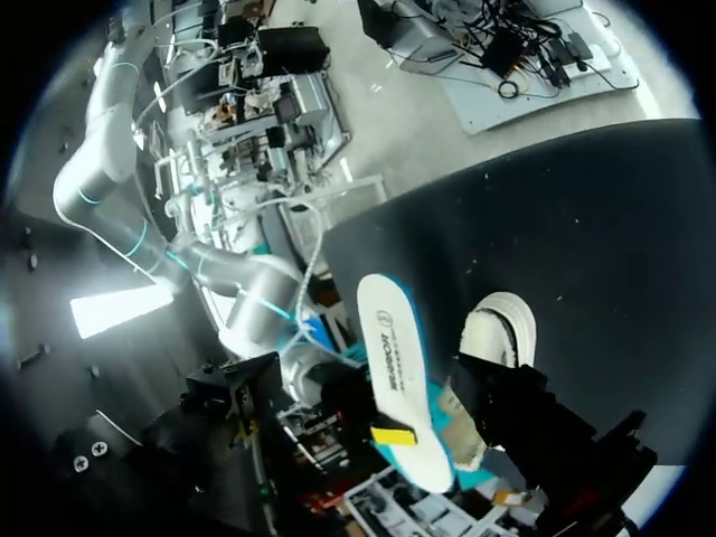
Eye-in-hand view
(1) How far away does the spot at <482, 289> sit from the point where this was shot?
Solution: around 25.9 centimeters
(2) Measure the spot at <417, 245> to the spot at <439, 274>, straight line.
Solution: around 5.2 centimeters
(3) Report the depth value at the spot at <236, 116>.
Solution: around 153.7 centimeters
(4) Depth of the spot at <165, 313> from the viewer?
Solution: around 319.9 centimeters
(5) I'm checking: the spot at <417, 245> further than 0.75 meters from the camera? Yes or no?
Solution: no
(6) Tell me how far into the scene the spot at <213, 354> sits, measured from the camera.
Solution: around 422.7 centimeters
